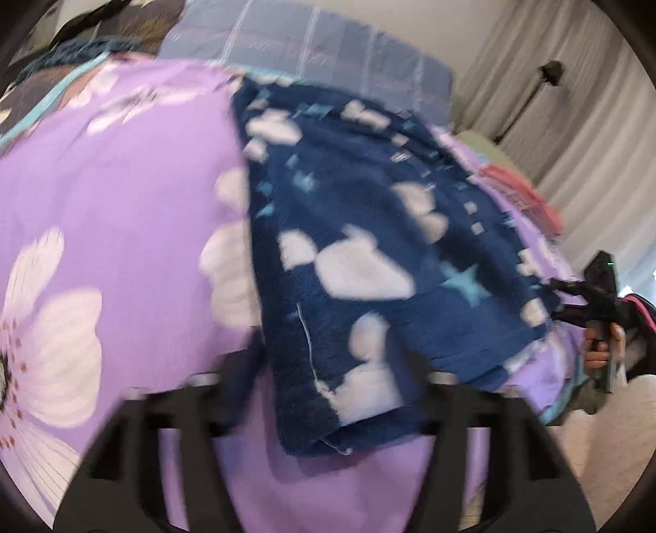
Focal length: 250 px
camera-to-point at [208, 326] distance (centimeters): 12.5
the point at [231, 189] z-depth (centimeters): 19.3
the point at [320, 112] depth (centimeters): 32.0
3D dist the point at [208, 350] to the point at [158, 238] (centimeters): 8.7
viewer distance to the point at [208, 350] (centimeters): 11.7
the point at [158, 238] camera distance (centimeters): 14.5
